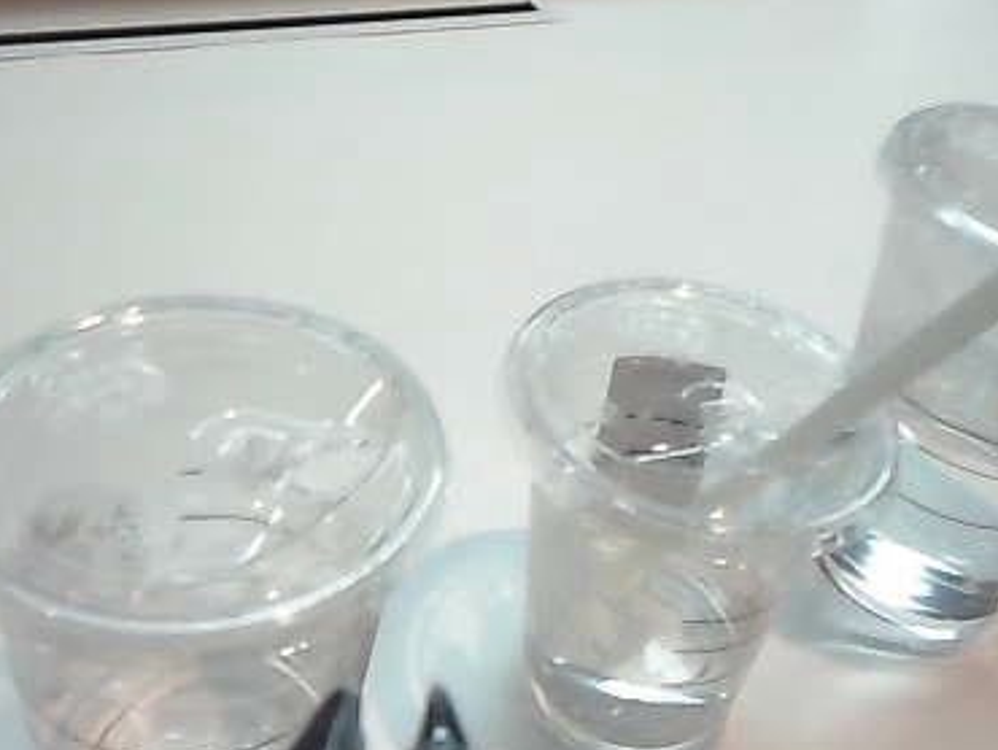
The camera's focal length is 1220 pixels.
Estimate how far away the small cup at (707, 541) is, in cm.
32.7
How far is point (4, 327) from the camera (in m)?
0.45
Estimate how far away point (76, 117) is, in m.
0.59
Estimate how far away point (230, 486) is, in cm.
23.3
